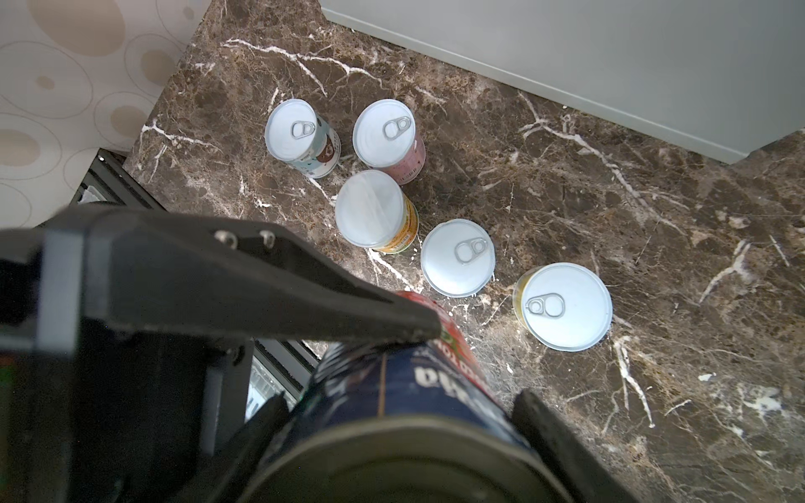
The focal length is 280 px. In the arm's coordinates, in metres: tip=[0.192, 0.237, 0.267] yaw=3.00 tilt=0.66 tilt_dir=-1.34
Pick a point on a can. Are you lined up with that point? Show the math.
Can: pixel (303, 142)
Spot straight below the gripper: (458, 322)
Error right in the image ≈ -0.176 m
Error up in the image ≈ 0.207 m
Image right, in the arm's axes = (cos(yaw), sin(yaw)) = (cos(3.00), sin(3.00)) = (-0.990, 0.141)
Image up, in the arm's axes = (-sin(yaw), cos(yaw)) = (-0.141, -0.990)
Move = error right × image right + error up × image up = -0.176 × (-0.990, 0.141) + 0.207 × (-0.141, -0.990) = (0.145, -0.230) m
Goal = tip + move = (0.192, 0.237) + (0.145, -0.230) = (0.337, 0.007) m
Distance to move = √(0.145² + (-0.230)²) = 0.272 m
Lined up (within 0.02 m)? 0.272 ≥ 0.02, so no
